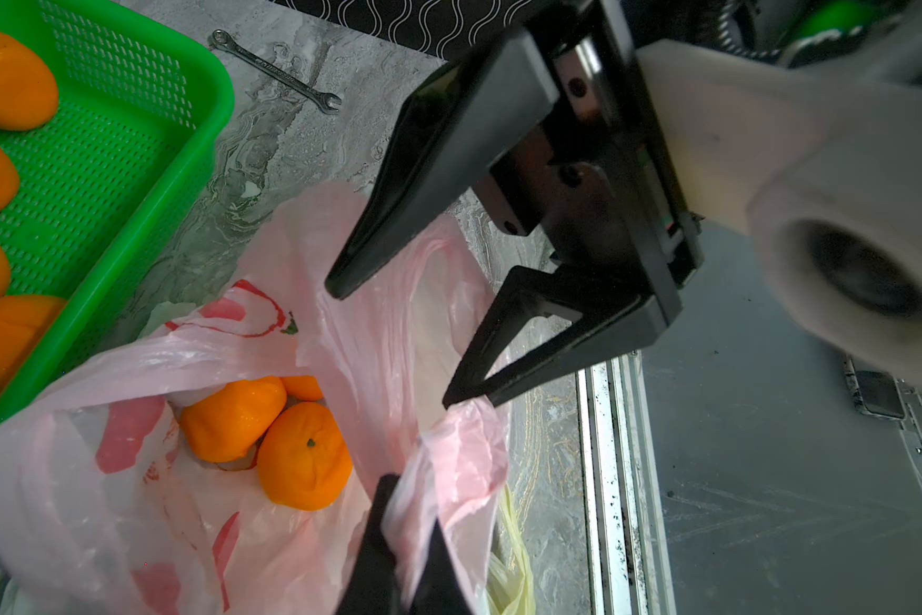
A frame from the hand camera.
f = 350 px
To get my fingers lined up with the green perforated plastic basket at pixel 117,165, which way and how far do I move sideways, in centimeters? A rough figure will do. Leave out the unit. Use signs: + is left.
30
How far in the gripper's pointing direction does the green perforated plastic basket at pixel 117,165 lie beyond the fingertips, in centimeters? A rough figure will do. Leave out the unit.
32
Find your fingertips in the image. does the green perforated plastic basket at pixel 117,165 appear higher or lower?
higher
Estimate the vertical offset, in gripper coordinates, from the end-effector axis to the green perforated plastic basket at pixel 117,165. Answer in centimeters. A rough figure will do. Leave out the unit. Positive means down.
-4
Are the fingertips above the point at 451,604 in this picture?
yes
